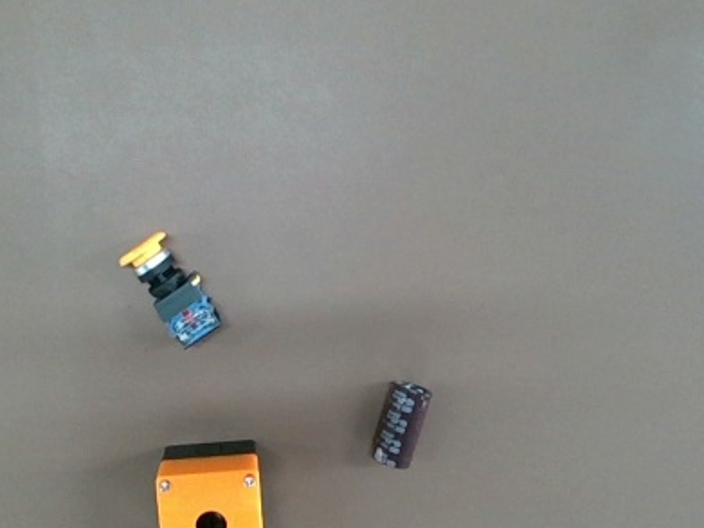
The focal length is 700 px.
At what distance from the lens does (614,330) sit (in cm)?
56.7

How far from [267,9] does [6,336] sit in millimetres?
302

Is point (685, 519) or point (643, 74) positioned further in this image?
point (685, 519)

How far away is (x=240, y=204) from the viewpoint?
0.508 meters

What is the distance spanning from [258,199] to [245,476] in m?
0.198

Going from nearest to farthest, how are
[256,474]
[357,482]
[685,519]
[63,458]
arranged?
[256,474], [63,458], [357,482], [685,519]

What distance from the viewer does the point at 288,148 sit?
51.0 centimetres

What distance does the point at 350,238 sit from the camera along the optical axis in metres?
0.524

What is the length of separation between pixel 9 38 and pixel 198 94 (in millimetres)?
135

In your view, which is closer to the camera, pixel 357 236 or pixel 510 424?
pixel 357 236

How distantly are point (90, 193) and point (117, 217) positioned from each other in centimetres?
2.5

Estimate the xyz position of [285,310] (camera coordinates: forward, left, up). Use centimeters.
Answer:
(52.1, 5.1, -3.6)

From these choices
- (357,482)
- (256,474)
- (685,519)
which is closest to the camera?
(256,474)

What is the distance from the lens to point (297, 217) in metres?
0.516

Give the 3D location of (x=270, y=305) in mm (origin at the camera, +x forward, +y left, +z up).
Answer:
(519, 61, -31)

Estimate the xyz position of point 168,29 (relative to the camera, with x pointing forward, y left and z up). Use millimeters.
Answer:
(487, 129, 163)

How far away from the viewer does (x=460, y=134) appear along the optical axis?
0.530 metres

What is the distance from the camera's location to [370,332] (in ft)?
1.753

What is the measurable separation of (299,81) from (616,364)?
33.0 centimetres

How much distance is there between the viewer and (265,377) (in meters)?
0.524

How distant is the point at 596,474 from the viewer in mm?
579

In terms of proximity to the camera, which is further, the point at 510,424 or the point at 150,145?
the point at 510,424

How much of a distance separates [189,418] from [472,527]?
0.247 m
